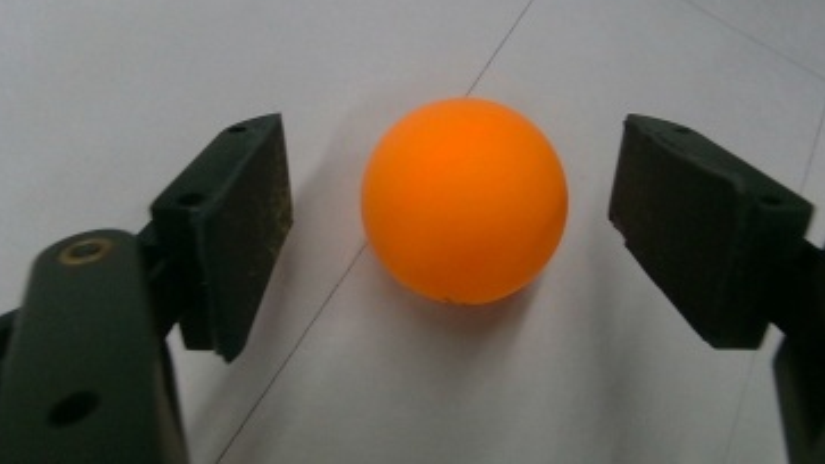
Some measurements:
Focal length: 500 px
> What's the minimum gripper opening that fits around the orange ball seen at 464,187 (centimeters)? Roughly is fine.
4
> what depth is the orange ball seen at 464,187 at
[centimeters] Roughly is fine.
8
